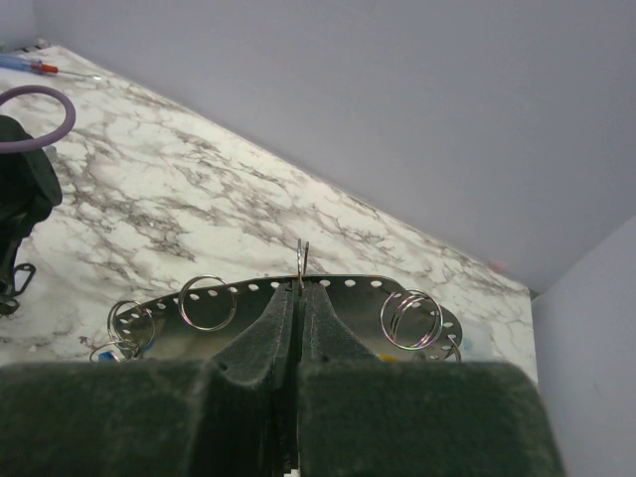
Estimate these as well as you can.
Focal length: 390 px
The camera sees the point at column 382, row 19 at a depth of 603 mm.
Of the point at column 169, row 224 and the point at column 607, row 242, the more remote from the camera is the point at column 607, row 242.
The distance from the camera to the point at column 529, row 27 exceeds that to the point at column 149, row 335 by 379 mm.
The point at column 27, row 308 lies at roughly 433 mm from the camera.
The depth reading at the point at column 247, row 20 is 673 mm.
